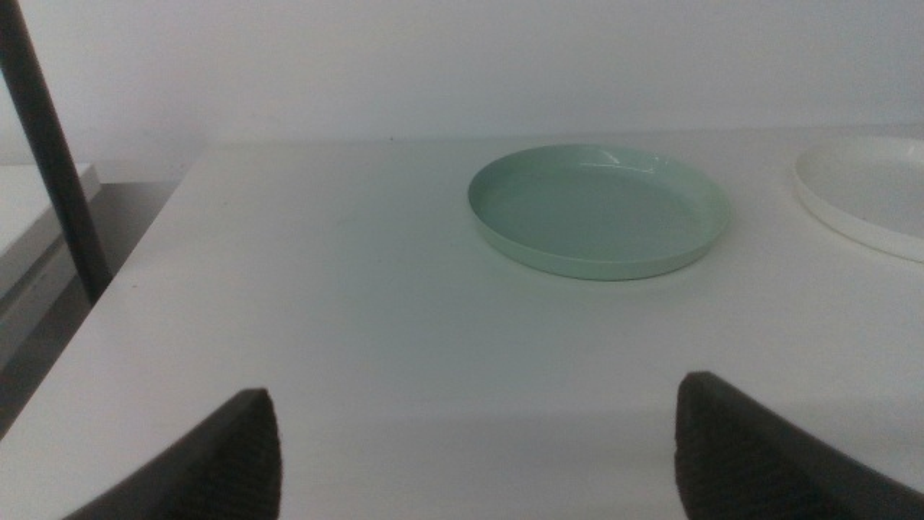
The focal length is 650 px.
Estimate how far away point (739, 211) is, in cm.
50.5
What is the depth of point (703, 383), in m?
0.109
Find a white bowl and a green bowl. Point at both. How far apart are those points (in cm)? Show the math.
White bowl: at (866, 195), depth: about 52.7 cm
Green bowl: at (598, 210), depth: about 50.2 cm
Difference in the image plane: about 22.0 cm
Depth difference = 52.7 - 50.2 = 2.5 cm
Distance = sqrt(difference in the image plane^2 + depth difference^2) = sqrt(22.0^2 + 2.5^2) = 22.1 cm
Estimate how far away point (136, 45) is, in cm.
57.5
